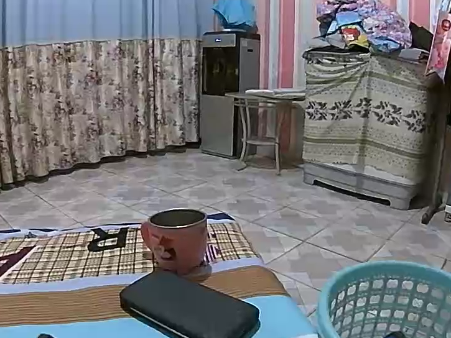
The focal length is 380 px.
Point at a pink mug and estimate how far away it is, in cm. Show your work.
Pixel: (173, 237)
Edges: (144, 241), (207, 241)
Span in the image = 207 - 144 = 63 px
Physical span ≈ 8.6 cm
Depth = focal length · physical span / span in the image = 380 · 8.6 / 63 = 51.9 cm
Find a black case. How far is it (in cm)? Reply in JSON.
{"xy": [211, 320], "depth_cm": 39.6}
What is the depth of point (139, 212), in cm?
198.7
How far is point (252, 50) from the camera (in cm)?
286.5
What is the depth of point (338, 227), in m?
1.834
